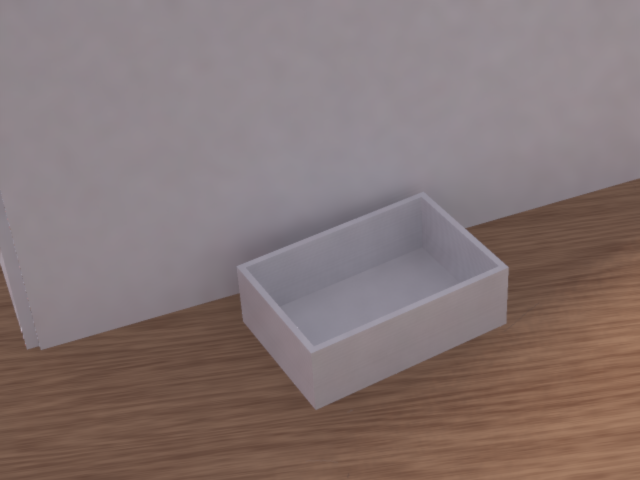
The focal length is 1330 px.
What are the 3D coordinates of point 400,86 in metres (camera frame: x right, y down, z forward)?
(0.041, -0.079, 0.683)

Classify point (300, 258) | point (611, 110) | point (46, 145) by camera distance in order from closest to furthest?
point (46, 145) < point (300, 258) < point (611, 110)

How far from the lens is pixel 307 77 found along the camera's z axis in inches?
25.94

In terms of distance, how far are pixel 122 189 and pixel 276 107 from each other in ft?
0.283

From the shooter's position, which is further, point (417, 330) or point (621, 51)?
point (621, 51)

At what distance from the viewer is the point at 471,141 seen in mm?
722

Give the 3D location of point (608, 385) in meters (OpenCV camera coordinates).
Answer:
(0.141, 0.071, 0.653)

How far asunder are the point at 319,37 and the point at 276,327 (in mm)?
144

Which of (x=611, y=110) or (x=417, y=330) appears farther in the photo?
(x=611, y=110)

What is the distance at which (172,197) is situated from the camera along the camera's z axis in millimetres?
671

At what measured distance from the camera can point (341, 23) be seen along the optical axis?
648 mm

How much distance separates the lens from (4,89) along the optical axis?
603 millimetres

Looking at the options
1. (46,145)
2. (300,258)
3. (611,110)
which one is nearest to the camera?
(46,145)

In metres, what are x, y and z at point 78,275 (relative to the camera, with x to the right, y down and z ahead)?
(-0.123, 0.018, 0.678)

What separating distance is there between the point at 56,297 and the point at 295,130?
149 millimetres

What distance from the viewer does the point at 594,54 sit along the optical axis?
0.718 metres

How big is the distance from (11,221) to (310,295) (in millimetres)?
164

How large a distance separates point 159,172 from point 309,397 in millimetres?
133

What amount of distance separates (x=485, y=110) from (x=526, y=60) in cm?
3.4

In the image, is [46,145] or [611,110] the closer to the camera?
[46,145]

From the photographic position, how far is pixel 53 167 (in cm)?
63.6

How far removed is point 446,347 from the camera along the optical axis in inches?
26.68

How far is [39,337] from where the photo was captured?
27.22 inches
